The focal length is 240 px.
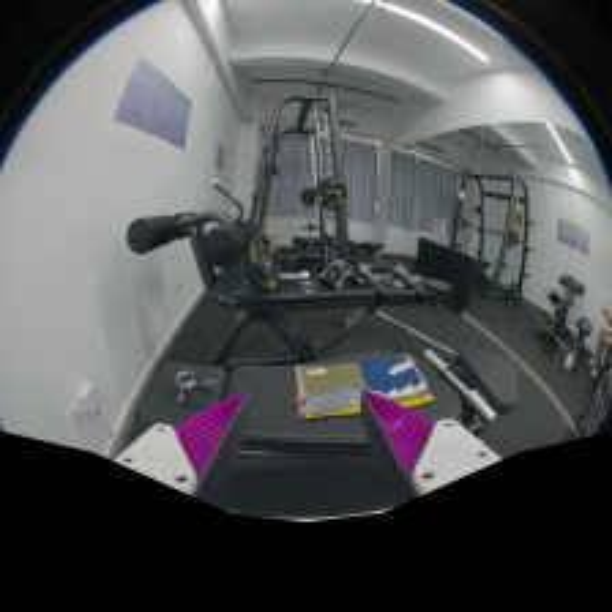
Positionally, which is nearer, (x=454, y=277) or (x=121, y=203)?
(x=121, y=203)

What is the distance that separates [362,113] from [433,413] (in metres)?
5.012

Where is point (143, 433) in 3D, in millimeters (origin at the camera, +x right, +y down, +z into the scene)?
(-830, 652, 860)

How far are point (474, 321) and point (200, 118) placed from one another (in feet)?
11.477

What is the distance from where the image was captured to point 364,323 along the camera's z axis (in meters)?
2.118

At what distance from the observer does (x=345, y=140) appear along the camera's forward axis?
4.036 metres

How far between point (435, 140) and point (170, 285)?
5.671 metres

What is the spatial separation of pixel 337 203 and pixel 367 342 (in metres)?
1.409

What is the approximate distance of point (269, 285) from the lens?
108.1 cm

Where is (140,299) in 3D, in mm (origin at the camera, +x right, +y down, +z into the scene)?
(-970, -35, 1155)

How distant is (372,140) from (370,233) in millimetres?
2129

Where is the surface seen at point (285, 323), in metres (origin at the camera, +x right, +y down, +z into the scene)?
(-0.109, 0.098, 1.254)

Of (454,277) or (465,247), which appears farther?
(465,247)

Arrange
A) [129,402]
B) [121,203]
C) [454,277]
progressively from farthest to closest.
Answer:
1. [454,277]
2. [129,402]
3. [121,203]

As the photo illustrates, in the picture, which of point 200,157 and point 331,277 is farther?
point 200,157

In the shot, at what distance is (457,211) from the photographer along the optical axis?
3.982 metres

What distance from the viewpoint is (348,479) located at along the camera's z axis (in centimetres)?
80.1

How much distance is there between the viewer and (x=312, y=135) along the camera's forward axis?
10.142 feet

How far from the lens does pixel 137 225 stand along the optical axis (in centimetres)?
69.7

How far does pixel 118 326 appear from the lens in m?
0.915

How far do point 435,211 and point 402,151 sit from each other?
5.392 feet

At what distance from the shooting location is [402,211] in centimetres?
476.7

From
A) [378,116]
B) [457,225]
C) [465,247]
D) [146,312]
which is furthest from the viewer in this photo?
[465,247]
